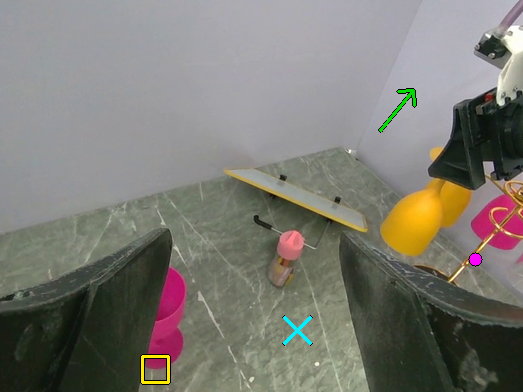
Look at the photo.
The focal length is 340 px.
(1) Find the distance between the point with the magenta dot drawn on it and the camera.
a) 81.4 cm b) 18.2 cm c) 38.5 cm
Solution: a
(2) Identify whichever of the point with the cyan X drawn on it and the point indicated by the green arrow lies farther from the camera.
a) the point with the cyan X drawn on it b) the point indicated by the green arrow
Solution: b
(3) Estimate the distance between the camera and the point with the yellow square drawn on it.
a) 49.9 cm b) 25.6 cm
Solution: a
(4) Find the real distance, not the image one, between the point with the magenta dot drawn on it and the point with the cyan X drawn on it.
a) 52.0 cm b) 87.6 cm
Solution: a
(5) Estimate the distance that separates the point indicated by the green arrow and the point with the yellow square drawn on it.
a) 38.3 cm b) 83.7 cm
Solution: b
